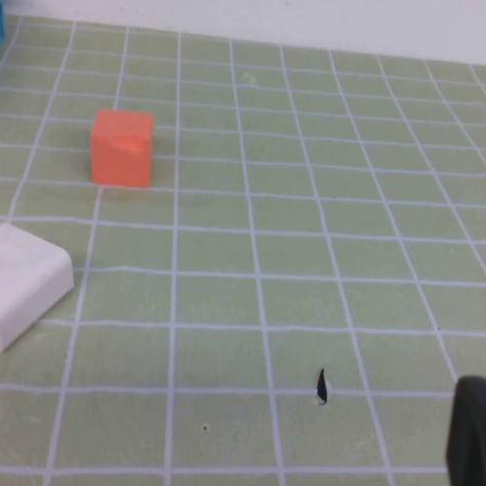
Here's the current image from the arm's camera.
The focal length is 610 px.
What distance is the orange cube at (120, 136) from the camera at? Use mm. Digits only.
384
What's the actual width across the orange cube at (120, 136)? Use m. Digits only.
0.037
